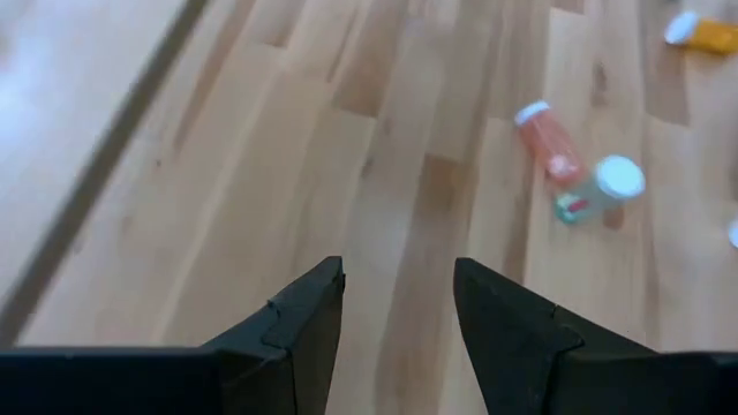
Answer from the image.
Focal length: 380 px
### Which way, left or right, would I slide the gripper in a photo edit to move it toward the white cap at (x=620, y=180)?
right

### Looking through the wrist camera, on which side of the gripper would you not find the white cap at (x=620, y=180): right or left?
left

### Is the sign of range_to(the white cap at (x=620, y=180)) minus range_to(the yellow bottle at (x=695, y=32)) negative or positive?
negative

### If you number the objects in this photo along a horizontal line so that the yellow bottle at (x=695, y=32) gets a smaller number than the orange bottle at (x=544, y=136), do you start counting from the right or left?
right

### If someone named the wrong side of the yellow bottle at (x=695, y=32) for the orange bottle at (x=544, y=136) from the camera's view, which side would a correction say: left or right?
left

